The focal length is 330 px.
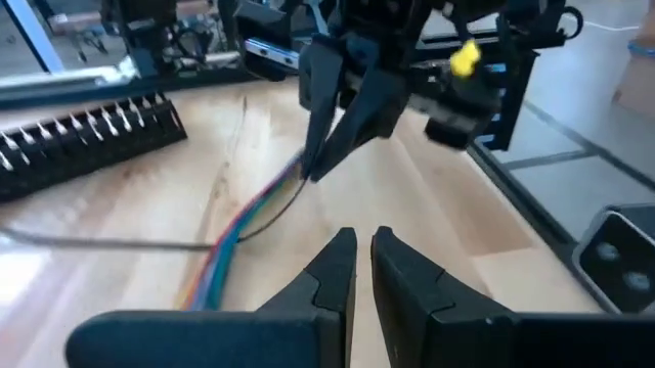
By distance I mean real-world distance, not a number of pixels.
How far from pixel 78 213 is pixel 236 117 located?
0.20 m

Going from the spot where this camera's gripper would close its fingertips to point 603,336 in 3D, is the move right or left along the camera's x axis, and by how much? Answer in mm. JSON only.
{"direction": "right", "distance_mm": 19}

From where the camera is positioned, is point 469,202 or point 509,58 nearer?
point 469,202

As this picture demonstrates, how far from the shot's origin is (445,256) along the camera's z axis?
0.21 meters

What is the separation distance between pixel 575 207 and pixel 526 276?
5.040 feet

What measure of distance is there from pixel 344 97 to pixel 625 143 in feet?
7.19

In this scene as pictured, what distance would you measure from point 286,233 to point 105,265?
0.13 metres

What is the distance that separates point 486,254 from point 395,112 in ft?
0.36

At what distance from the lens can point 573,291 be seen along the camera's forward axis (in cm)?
18.6

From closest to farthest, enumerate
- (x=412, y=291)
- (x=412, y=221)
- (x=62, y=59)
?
(x=412, y=291) → (x=412, y=221) → (x=62, y=59)

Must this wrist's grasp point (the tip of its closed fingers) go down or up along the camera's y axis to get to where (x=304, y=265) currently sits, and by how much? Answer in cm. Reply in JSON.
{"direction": "down", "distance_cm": 3.2}

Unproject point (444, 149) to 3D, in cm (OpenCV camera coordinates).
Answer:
(10.9, -3.5, 31.4)

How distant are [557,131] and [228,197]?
2.18 metres

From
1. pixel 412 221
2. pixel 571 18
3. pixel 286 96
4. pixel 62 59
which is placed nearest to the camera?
pixel 412 221

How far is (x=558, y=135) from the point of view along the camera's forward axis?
1.87 metres

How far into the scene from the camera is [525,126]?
1.98 m

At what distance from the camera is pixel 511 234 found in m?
0.22

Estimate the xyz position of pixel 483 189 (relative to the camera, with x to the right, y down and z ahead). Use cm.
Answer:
(12.2, 0.2, 26.3)

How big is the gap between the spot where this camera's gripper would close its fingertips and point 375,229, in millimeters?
132

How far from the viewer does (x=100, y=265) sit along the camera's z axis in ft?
0.76

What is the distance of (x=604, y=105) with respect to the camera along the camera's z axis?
210.7 centimetres

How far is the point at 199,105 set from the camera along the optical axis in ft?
1.47

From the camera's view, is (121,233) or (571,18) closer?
(121,233)

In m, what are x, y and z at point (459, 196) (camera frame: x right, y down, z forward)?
(0.101, 0.008, 0.259)

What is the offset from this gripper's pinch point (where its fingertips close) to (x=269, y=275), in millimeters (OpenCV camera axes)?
(-49, 38, 104)

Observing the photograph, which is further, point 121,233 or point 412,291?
point 121,233

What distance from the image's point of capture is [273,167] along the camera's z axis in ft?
1.03
